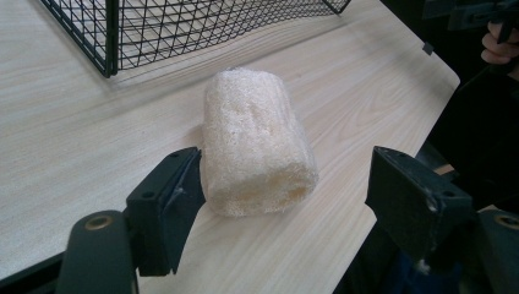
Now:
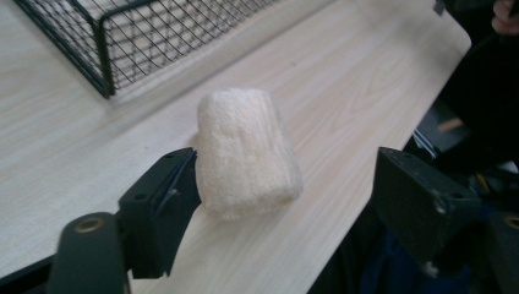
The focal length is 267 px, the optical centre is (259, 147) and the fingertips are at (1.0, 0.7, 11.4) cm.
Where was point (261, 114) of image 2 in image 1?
[274, 93]
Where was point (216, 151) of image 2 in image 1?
[224, 127]
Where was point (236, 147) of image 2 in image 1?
[248, 122]
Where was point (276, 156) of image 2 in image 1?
[291, 132]
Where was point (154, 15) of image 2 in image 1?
[164, 15]
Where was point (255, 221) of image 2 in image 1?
[260, 221]
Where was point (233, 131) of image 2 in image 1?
[244, 107]
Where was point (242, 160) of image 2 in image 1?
[255, 134]
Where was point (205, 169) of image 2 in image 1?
[210, 148]
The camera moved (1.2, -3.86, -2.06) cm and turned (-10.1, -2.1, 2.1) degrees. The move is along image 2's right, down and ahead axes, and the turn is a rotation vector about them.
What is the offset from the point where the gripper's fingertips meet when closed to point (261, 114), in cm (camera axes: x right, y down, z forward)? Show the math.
Same point in image 1: (274, 93)
Lens distortion: small
Corrected for the turn = (274, 93) rotated by (10.1, 2.1, -2.1) degrees = (282, 41)
Shift in y = 41 - 114 = -73 px
Pixels from centre = 41 - 147 = -106 px
Depth = (focal length * move down - pixels from centre * move ahead) / shift = (267 * (-3.86) - (-106) * (-2.06)) / (-73) = (-1030.62 - 218.36) / (-73) = -1248.98 / (-73) = 17.1 cm
Right of the camera = (x - centre x) * depth / focal length = (261 - 259) * 17.1 / 267 = 0.1 cm
Down from the camera = (y - centre y) * depth / focal length = (114 - 147) * 17.1 / 267 = -2.1 cm
From the fingertips = (right, down, depth) - fingertips = (0.1, -2.1, 17.1) - (1.0, 0.7, 11.4) = (-0.9, -2.8, 5.7) cm
Between the fingers? no
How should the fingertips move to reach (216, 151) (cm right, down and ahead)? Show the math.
Same point in image 1: (224, 127)
Lens distortion: small
Corrected for the turn = (224, 127) rotated by (10.1, 2.1, -2.1) degrees = (231, 80)
Shift in y = 80 - 151 = -71 px
Pixels from centre = 80 - 147 = -67 px
Depth = (focal length * move down - pixels from centre * move ahead) / shift = (267 * (-3.86) - (-67) * (-2.06)) / (-71) = (-1030.62 - 138.02) / (-71) = -1168.64 / (-71) = 16.5 cm
Right of the camera = (x - centre x) * depth / focal length = (216 - 259) * 16.5 / 267 = -2.7 cm
Down from the camera = (y - centre y) * depth / focal length = (151 - 147) * 16.5 / 267 = 0.2 cm
From the fingertips = (right, down, depth) - fingertips = (-2.7, 0.2, 16.5) - (1.0, 0.7, 11.4) = (-3.7, -0.5, 5.1) cm
Between the fingers? no
